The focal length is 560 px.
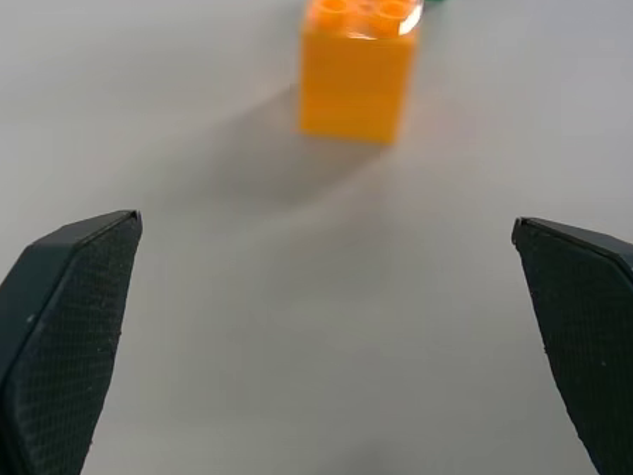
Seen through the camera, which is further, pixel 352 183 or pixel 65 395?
pixel 352 183

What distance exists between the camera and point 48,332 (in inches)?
2.49

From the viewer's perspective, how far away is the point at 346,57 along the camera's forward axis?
0.155 metres

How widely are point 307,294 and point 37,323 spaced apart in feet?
0.257

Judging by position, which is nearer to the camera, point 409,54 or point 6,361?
point 6,361

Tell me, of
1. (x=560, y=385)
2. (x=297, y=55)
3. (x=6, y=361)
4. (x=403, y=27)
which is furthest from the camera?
(x=297, y=55)

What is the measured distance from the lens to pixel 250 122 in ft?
0.573

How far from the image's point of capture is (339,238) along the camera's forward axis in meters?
0.148

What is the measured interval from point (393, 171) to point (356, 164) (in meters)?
0.011

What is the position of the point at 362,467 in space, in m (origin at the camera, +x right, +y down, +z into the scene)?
(0.008, 0.041, 0.103)

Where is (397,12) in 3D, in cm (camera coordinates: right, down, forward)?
(2.3, -6.3, 15.3)

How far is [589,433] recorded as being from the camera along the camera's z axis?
0.079 meters

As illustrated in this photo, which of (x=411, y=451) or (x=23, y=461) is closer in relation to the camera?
(x=23, y=461)

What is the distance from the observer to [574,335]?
83mm

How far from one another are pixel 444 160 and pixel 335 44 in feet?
0.153

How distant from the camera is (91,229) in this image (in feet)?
0.272

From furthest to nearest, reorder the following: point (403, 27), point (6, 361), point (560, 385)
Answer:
point (403, 27), point (560, 385), point (6, 361)

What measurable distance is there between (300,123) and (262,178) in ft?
0.084

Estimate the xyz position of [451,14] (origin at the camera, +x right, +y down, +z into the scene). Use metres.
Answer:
(0.051, -0.085, 0.209)

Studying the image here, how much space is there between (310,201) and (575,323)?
0.086 m

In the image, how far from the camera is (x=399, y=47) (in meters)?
0.150

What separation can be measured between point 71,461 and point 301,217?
0.093 m

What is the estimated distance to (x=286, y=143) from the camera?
0.169m
